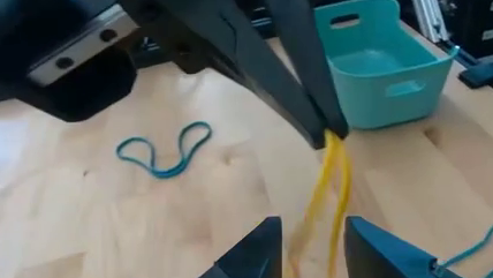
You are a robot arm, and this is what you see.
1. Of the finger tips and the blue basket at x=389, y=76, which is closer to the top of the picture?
The blue basket at x=389, y=76
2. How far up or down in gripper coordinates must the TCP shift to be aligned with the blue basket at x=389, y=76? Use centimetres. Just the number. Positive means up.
2.8
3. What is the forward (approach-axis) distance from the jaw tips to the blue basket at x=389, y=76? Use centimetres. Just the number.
19.6
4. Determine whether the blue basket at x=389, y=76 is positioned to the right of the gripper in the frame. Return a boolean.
True
